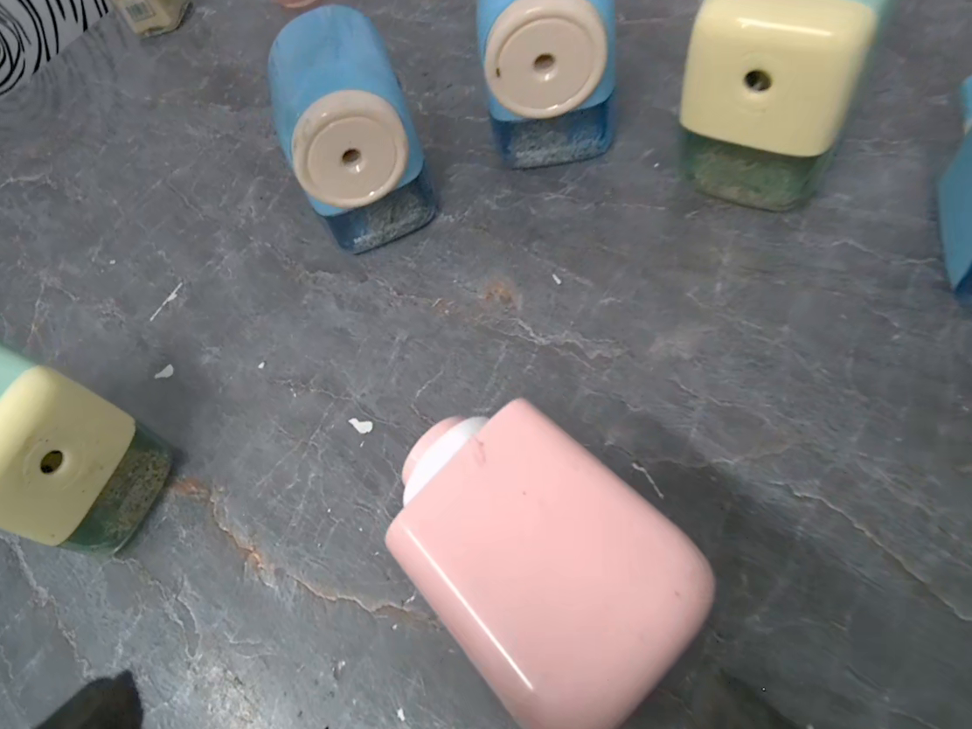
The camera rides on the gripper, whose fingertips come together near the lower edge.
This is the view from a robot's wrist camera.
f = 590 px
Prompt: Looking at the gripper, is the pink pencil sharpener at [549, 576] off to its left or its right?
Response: right

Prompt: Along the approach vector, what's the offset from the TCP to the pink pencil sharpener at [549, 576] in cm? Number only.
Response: 4

